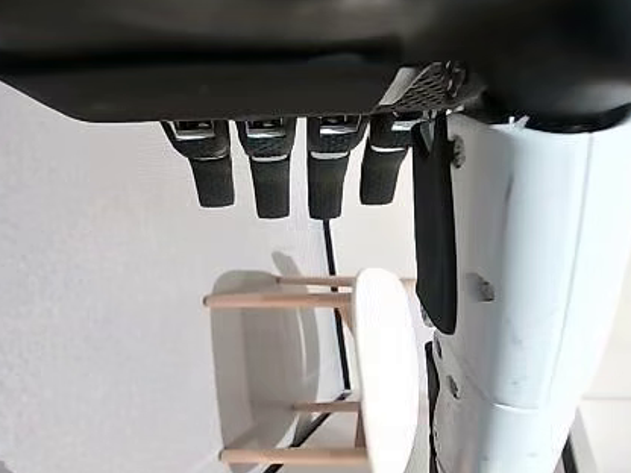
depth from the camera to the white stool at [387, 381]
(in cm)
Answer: Somewhere near 95.8 centimeters.
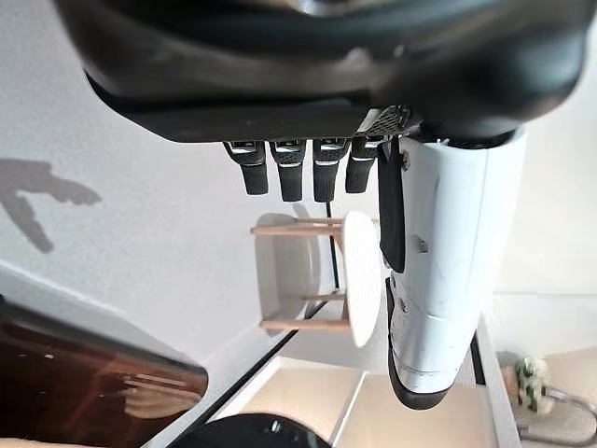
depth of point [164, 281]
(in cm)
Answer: Somewhere near 73.2 centimeters.
